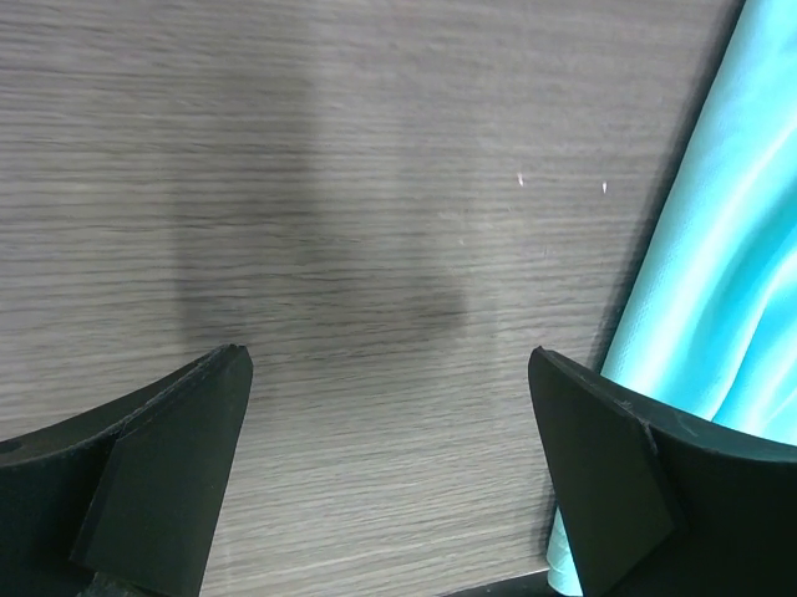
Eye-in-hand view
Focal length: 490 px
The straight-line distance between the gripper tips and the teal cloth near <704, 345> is 135 millimetres.
